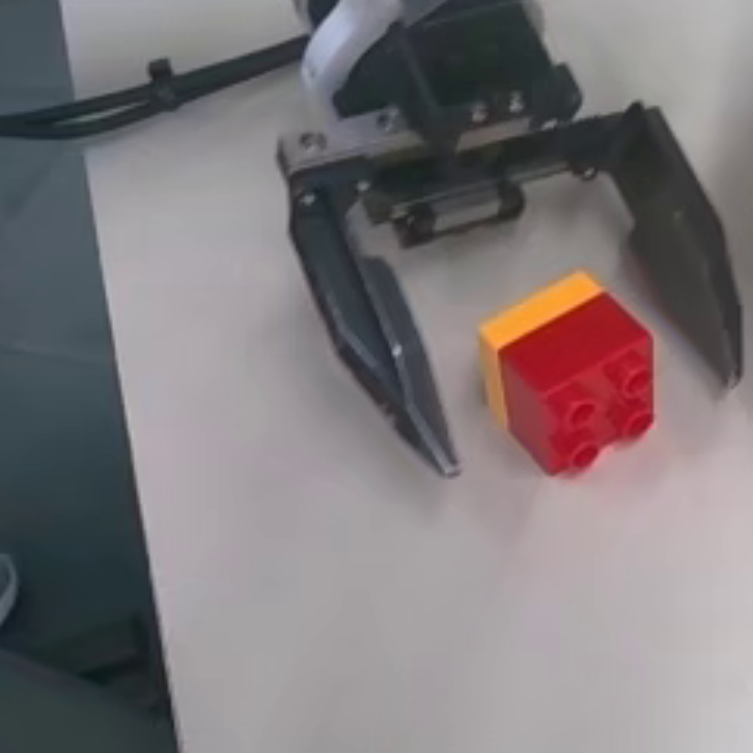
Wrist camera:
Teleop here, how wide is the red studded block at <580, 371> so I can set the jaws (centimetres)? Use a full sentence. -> The width across the red studded block at <580, 371> works out to 3.9cm.
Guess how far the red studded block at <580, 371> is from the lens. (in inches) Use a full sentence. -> The depth of the red studded block at <580, 371> is 10.7in.
